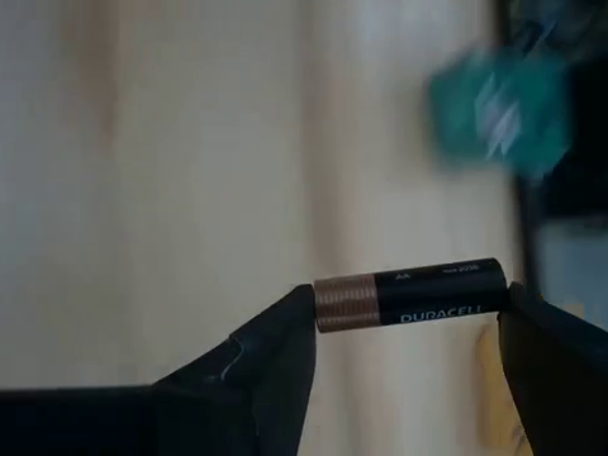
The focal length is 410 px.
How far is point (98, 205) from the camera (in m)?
0.20
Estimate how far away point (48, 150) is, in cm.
18.4
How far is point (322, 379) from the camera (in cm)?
27.3
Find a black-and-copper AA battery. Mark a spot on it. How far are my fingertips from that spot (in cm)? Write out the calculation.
Where the fingertips would meet: at (403, 300), depth ≈ 10.9 cm
Black-and-copper AA battery: at (455, 289), depth ≈ 9.8 cm
Ahead = object depth - fingertip depth = 9.8 - 10.9 = -1.1 cm
Right of the fingertips ≈ 1.1 cm
Down from the fingertips ≈ -0.5 cm
Total distance = sqrt(ahead^2 + right^2 + down^2) = sqrt((-1.1)^2 + 1.1^2 + (-0.5)^2) = 1.6 cm
